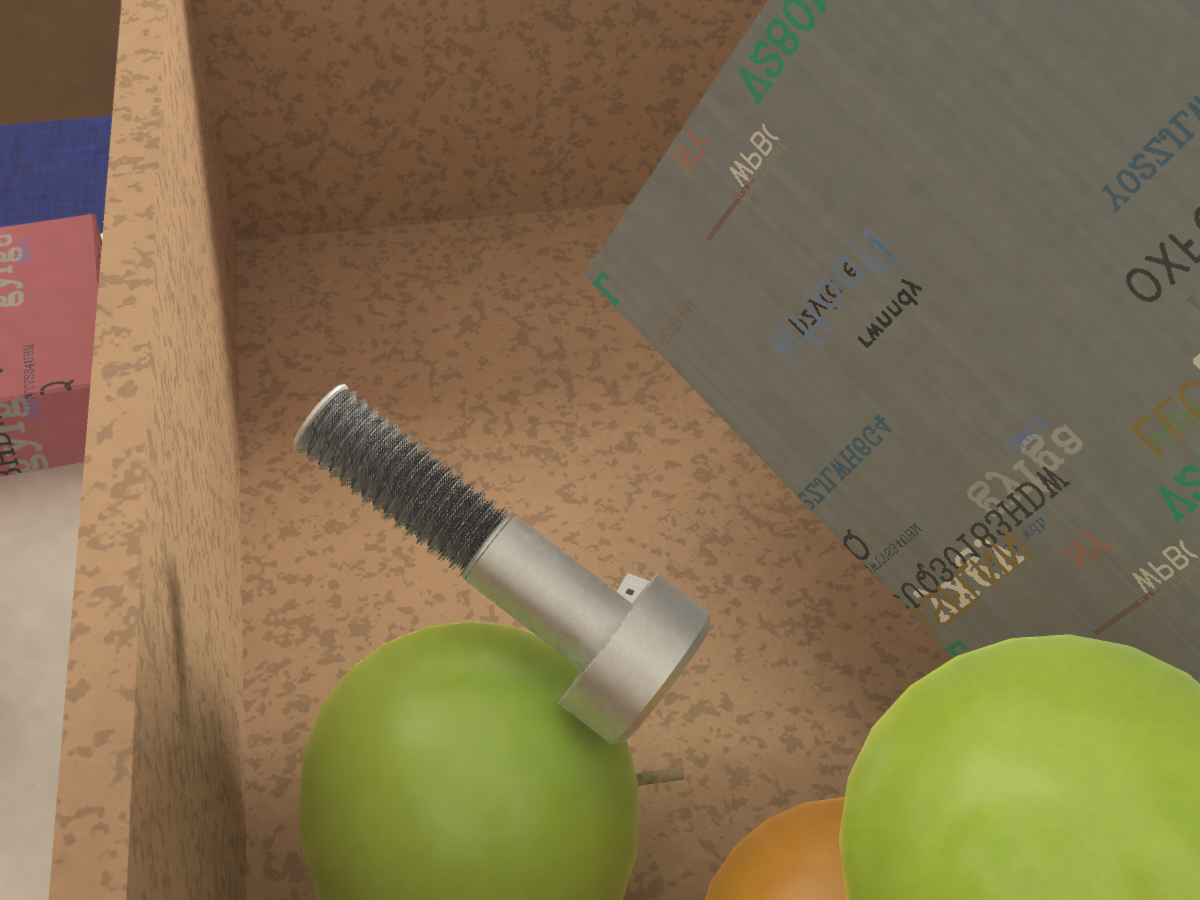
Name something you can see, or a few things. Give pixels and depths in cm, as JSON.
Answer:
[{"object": "bolt", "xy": [516, 567], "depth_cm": 29.5}]

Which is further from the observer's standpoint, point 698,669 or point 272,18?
point 272,18

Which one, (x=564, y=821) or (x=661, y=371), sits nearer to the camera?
(x=564, y=821)

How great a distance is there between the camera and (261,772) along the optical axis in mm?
374

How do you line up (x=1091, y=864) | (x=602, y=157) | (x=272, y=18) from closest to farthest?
(x=1091, y=864), (x=272, y=18), (x=602, y=157)

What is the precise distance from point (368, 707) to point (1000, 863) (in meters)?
0.129

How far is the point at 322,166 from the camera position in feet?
1.655

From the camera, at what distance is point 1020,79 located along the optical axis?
27.4 cm

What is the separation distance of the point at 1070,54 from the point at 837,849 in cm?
14.2

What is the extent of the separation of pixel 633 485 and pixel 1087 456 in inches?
6.38

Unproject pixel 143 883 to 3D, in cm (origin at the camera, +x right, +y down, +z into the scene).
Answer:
(-6.6, 6.2, 23.4)

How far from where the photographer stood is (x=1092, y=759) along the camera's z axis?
8.78 inches

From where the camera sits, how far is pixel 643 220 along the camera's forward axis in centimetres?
34.1

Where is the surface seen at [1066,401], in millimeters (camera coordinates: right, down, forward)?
(86, -9, 298)

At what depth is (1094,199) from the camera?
10.87 inches

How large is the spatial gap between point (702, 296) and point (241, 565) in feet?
0.498

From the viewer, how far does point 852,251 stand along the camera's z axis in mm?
312

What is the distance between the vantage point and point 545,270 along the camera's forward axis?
0.508 m
